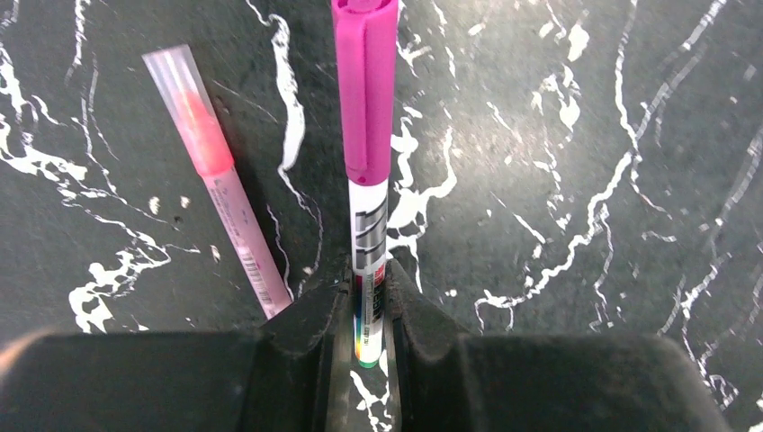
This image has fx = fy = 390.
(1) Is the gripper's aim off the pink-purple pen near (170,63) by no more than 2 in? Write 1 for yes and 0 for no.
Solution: 0
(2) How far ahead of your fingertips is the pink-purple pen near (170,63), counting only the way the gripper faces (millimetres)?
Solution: Approx. 23 mm.
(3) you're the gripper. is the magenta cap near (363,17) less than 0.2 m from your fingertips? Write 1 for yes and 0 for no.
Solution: 1
